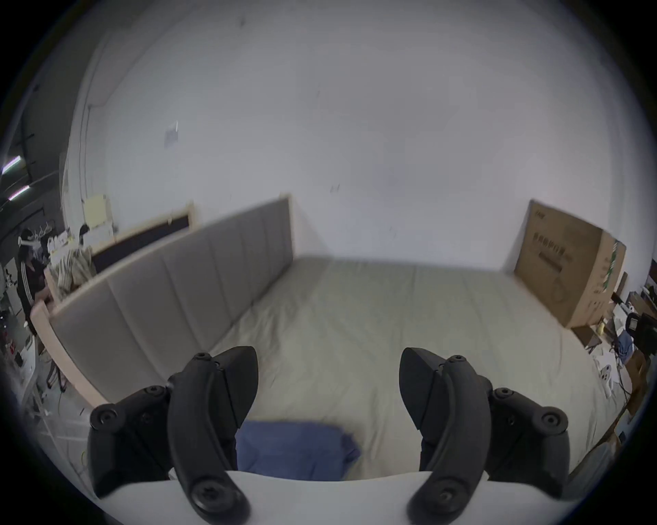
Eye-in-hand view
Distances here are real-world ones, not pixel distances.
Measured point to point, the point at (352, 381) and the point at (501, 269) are 121.4 cm apart.
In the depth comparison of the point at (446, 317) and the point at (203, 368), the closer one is the point at (203, 368).
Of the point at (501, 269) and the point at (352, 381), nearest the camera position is the point at (352, 381).
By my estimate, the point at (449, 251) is 101.1 cm from the camera.
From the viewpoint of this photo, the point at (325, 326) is 63.9 cm away.
